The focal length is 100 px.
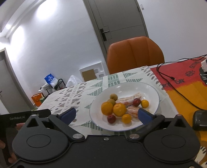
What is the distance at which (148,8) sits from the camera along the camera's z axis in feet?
3.169

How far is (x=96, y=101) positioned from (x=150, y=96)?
0.580ft

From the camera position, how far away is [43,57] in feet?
5.659

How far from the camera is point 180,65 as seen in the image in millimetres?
411

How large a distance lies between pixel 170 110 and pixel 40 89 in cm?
237.6

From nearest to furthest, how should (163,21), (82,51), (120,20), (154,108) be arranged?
(154,108) < (163,21) < (120,20) < (82,51)

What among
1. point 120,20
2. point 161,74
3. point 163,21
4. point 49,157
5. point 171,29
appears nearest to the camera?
point 49,157

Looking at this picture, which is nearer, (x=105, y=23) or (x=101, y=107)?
(x=101, y=107)

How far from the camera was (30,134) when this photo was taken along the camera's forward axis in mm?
45

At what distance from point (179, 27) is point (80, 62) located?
5.504ft

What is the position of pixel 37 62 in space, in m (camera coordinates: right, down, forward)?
(-1.612, -0.537, 1.774)

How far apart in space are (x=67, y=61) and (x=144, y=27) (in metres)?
1.614

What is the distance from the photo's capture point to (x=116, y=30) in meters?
1.470

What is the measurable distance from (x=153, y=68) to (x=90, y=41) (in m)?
1.406

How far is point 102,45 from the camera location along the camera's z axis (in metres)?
1.613

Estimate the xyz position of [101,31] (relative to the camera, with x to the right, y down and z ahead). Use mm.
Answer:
(-86, -930, 1492)

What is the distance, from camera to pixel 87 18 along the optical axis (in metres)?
1.375

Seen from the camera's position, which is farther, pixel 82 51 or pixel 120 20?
pixel 82 51

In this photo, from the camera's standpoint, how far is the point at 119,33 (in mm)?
1486

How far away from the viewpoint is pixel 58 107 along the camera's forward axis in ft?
1.396

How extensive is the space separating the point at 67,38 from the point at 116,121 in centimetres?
179.1

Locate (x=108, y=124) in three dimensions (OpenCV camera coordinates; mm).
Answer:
(4, 105, 247)

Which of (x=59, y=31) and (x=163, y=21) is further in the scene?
(x=59, y=31)
